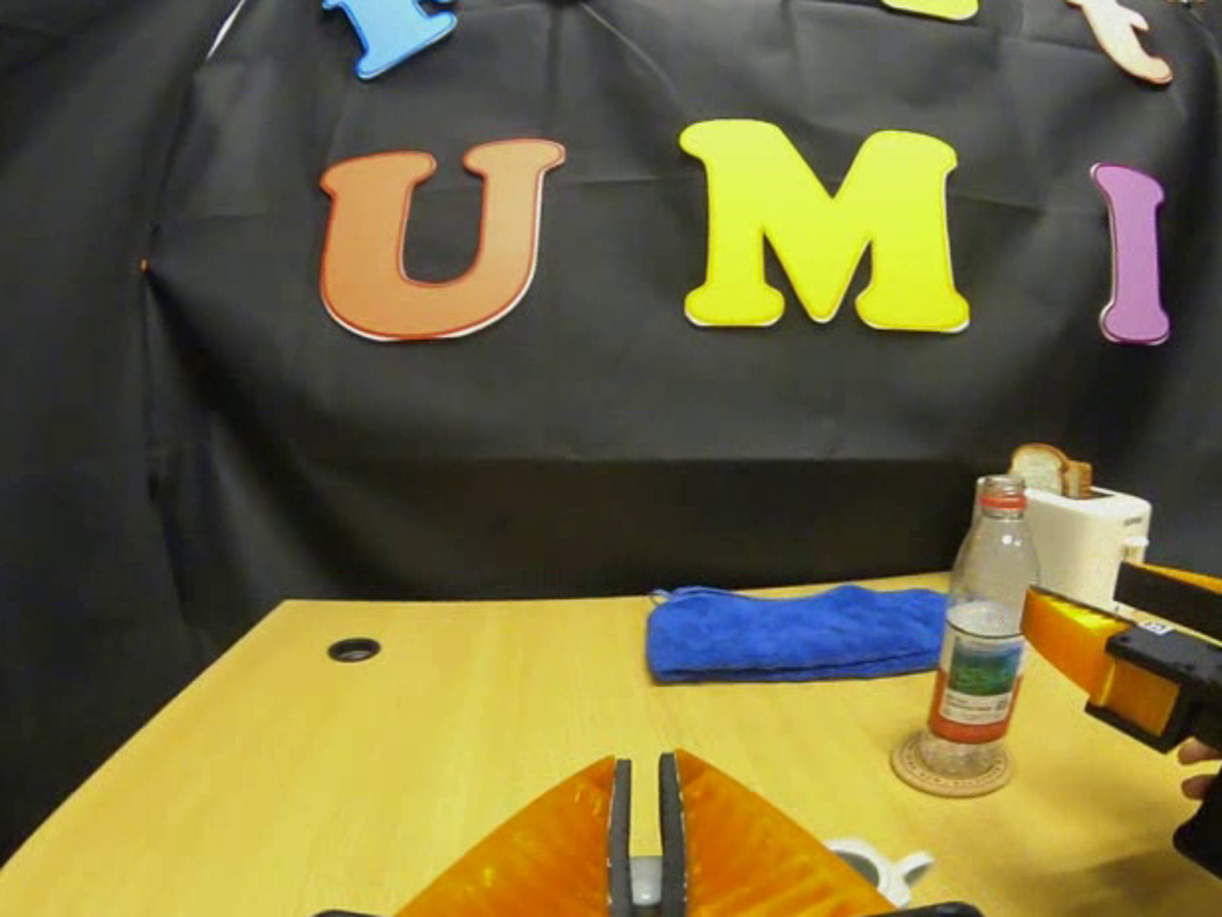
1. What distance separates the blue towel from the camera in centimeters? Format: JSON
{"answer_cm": 53.6}
